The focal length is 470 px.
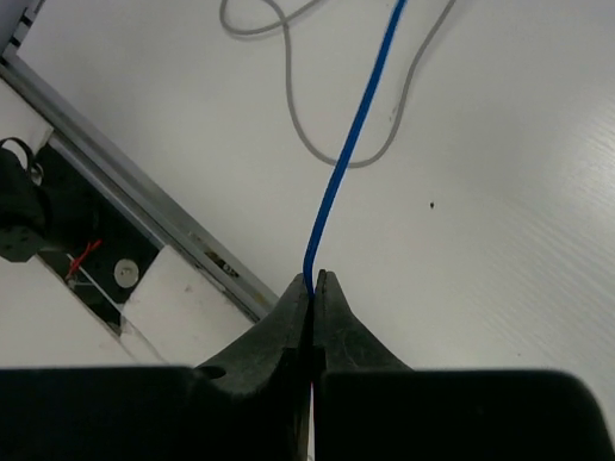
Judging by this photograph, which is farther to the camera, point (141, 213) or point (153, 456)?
point (141, 213)

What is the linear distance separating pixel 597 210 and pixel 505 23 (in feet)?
0.525

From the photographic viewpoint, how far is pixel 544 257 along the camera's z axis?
33.8cm

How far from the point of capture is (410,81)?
0.383m

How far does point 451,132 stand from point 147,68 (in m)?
0.318

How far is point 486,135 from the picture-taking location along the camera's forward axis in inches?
14.07

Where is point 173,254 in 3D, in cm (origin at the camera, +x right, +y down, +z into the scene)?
(-12.9, 2.3, 46.3)

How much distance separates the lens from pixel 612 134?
323 mm

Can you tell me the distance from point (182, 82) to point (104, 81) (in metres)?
0.103

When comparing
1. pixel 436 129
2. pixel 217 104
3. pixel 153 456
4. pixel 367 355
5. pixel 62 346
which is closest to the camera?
pixel 153 456

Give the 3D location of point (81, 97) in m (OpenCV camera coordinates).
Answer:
(-0.247, -0.147, 0.524)

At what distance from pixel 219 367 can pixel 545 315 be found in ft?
1.060

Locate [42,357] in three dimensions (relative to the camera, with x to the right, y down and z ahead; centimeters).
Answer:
(-28.8, 13.9, 52.8)

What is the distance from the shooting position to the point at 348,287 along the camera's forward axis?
39.6 cm

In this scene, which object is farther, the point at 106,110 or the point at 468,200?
the point at 106,110

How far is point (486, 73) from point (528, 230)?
12.7 cm

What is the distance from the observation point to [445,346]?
1.191 feet

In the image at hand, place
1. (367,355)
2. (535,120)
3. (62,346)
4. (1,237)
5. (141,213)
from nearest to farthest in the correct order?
(367,355) < (535,120) < (1,237) < (141,213) < (62,346)

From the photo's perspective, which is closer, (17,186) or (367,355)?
(367,355)

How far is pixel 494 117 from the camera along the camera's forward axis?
0.356m

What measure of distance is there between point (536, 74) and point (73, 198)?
0.434m

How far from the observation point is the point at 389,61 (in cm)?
39.0

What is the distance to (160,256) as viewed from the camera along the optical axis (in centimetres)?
46.9
